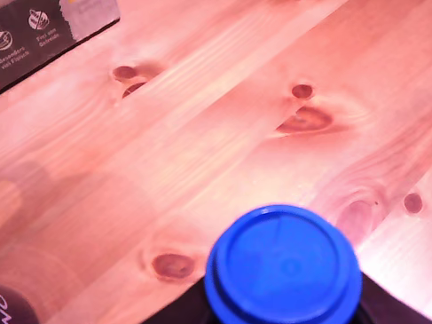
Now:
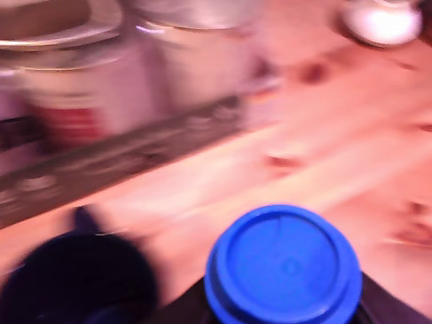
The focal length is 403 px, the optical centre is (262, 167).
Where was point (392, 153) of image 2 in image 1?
[266, 32]
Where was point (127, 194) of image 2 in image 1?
out of view
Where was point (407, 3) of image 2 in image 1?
out of view
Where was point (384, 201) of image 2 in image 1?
[263, 92]
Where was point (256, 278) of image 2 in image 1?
moved
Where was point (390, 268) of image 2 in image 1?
[278, 166]
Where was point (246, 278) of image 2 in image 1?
moved
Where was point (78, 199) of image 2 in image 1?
out of view
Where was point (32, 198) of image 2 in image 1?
out of view
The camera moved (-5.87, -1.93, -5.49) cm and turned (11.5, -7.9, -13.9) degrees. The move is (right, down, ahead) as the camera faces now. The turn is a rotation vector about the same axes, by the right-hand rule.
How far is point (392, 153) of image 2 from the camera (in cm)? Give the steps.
Same point in image 1: (266, 32)
Lens distortion: small
With the camera's turn undone = (266, 32) rotated by (-11.5, 7.9, 13.9) degrees = (342, 127)
Disparity in x = 342 - 392 = -50 px
Pixels from centre = 342 - 262 = 80 px
Depth = (focal length * move right - pixels from centre * move ahead) / disparity = (403 * (-5.87) - 80 * (-5.49)) / (-50) = (-2365.61 - (-439.2)) / (-50) = -1926.41 / (-50) = 38.5 cm
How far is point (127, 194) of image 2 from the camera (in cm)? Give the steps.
Same point in image 1: out of view, so can't triangulate
Estimated depth ~ 34.1 cm
